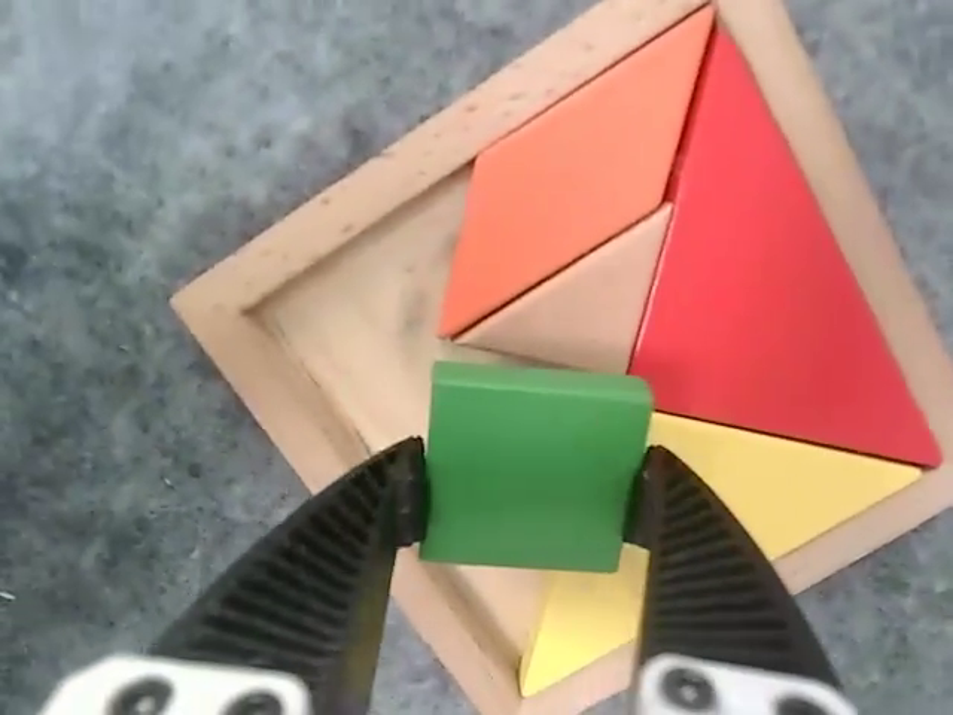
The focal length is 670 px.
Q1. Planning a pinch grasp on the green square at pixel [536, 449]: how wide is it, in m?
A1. 0.036 meters

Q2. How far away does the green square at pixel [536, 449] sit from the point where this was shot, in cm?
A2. 11.7 centimeters

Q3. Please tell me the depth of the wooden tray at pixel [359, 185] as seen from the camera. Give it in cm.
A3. 12.4 centimeters

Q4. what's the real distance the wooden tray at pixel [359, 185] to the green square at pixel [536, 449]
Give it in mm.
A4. 57 millimeters

